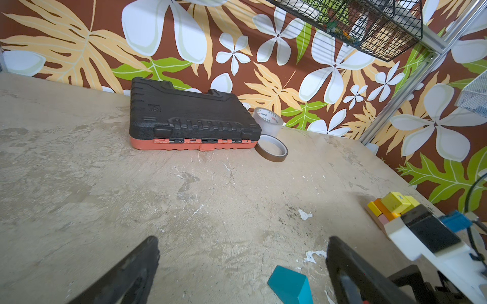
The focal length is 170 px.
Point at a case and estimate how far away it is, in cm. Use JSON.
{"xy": [178, 119], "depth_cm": 31.2}
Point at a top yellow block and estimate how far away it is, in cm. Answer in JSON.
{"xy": [396, 203], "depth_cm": 34.0}
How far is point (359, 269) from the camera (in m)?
0.070
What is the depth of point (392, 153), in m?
0.726
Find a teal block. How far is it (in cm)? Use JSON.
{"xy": [288, 283], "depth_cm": 20.7}
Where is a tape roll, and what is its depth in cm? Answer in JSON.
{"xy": [274, 156], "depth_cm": 41.5}
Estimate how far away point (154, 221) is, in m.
0.226
